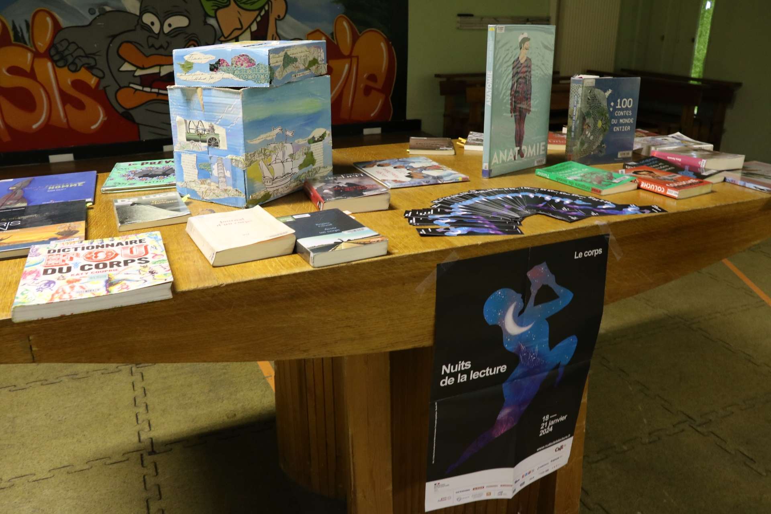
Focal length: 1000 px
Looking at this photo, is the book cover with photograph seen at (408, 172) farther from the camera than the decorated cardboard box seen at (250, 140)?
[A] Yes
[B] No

[A]

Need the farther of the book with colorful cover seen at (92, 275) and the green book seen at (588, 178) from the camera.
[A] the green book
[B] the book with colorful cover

[A]

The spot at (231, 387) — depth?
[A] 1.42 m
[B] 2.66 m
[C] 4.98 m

[B]

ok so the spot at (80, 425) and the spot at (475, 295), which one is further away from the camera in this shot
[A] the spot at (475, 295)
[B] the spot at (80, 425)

[B]

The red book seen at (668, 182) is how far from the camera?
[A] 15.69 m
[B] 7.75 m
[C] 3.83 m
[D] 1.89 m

[D]

